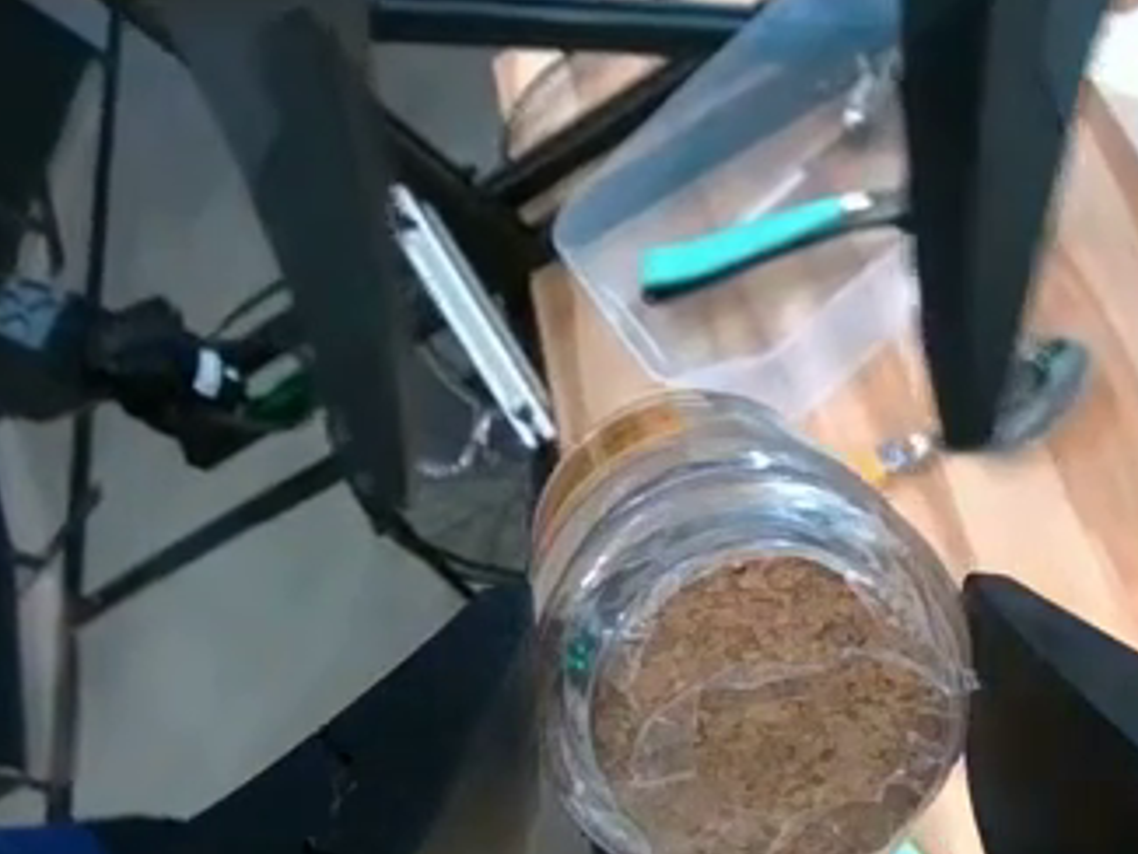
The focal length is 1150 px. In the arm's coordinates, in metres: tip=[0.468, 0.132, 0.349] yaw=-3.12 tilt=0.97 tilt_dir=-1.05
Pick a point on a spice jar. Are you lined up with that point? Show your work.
Spice jar: at (747, 600)
Where the gripper would land if lowered vertically: (769, 644)
Gap right in the picture ≈ 0.008 m
Gap up in the picture ≈ -0.002 m
Picture right, in the arm's axes = (cos(yaw), sin(yaw)) = (cos(-3.12), sin(-3.12)) = (-1.000, -0.022)
Picture up, in the arm's axes = (-sin(yaw), cos(yaw)) = (0.022, -1.000)
Move = gap right * picture right + gap up * picture up = 0.008 * (-1.000, -0.022) + (-0.002) * (0.022, -1.000) = (-0.008, 0.002) m
New position = tip + move = (0.468, 0.132) + (-0.008, 0.002) = (0.460, 0.134) m
Length of the move = sqrt((-0.008)^2 + 0.002^2) = 0.008 m
Lined up (within 0.02 m)? 0.008 < 0.02, so yes
